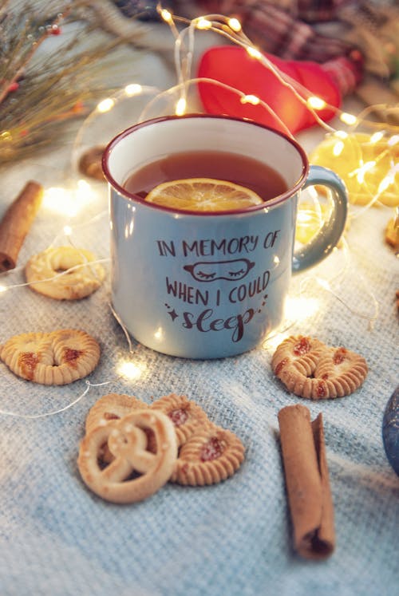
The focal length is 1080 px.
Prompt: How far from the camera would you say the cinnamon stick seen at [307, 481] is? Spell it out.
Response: forty-two centimetres

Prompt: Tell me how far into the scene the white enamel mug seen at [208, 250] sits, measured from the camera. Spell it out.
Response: forty-five centimetres

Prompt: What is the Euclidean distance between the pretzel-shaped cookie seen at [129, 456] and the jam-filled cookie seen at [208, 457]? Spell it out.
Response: three centimetres

